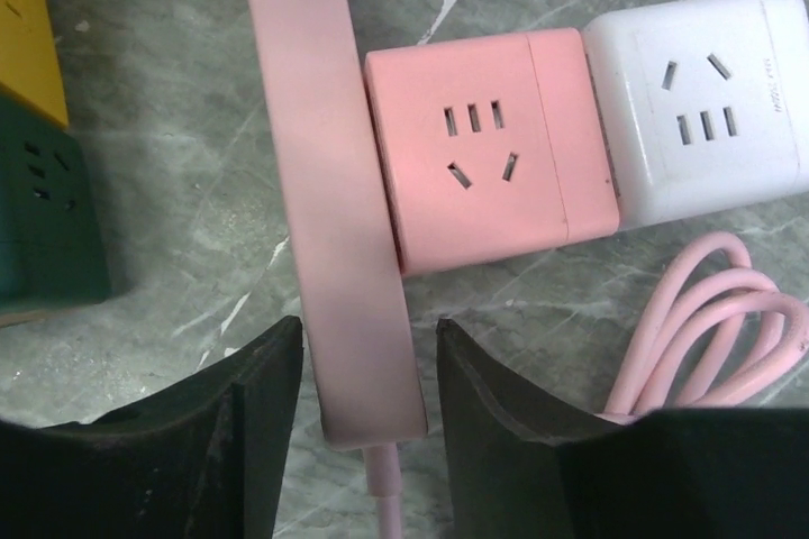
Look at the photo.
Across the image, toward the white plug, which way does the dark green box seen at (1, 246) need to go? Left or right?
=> right
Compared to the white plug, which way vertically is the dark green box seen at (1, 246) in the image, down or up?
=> down
